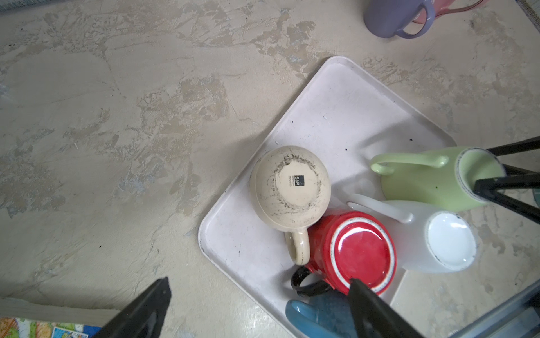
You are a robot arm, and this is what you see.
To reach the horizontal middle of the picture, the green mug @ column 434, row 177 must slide left.
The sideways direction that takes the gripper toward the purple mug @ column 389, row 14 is right.
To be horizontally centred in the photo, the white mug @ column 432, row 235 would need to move left.
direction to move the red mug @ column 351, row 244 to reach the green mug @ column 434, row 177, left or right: right
